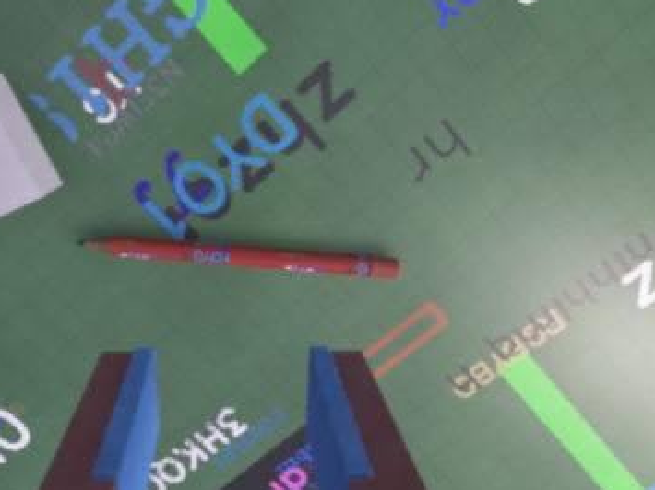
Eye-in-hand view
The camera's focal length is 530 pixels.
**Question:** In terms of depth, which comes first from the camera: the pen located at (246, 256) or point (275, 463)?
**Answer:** the pen located at (246, 256)

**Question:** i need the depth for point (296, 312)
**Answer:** roughly 22.2cm

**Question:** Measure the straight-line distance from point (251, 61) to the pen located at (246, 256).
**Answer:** roughly 7.3cm

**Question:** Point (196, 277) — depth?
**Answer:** roughly 21.0cm

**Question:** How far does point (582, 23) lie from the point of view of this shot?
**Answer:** roughly 20.8cm

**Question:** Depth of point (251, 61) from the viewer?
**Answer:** roughly 18.9cm

